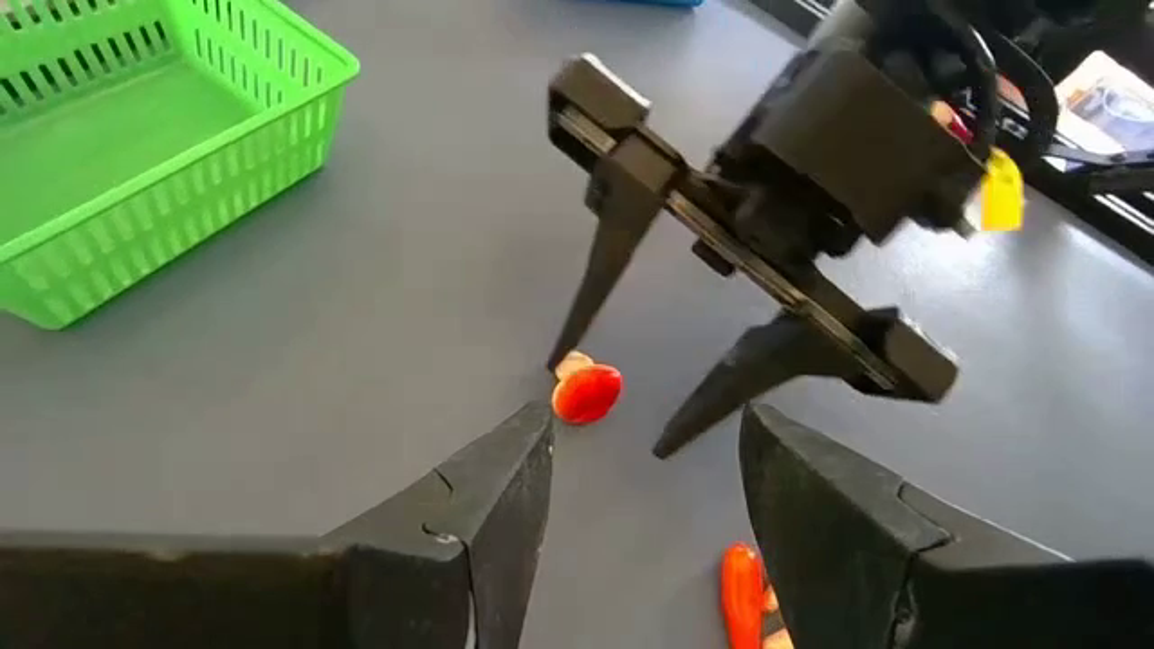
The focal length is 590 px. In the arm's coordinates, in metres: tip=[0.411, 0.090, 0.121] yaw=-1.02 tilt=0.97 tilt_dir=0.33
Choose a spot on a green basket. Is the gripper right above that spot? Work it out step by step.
Green basket: pixel (170, 96)
Going straight down, the gripper lands at: (505, 566)
Gap right in the picture ≈ -0.170 m
Gap up in the picture ≈ 0.188 m
Picture right, in the arm's axes = (cos(yaw), sin(yaw)) = (cos(-1.02), sin(-1.02)) = (0.523, -0.852)
Picture up, in the arm's axes = (-sin(yaw), cos(yaw)) = (0.852, 0.523)
Move = gap right * picture right + gap up * picture up = -0.170 * (0.523, -0.852) + 0.188 * (0.852, 0.523) = (0.071, 0.243) m
Target = tip + move = (0.411, 0.090) + (0.071, 0.243) = (0.482, 0.333) m
Distance to move = sqrt(0.071^2 + 0.243^2) = 0.253 m
Lined up (within 0.02 m)? 0.253 >= 0.02, so no
